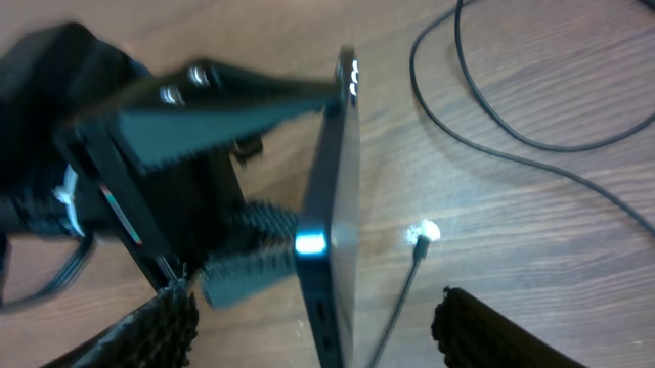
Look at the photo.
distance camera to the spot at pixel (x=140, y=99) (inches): 4.5
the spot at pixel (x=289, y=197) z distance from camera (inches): 15.1
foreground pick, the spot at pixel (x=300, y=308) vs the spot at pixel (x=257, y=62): spot at pixel (x=300, y=308)
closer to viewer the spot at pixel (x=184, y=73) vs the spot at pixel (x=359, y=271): spot at pixel (x=184, y=73)
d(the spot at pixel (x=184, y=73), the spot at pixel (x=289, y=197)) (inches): 9.9
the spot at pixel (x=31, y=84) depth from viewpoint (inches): 6.3
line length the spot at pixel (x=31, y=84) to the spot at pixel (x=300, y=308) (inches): 11.3
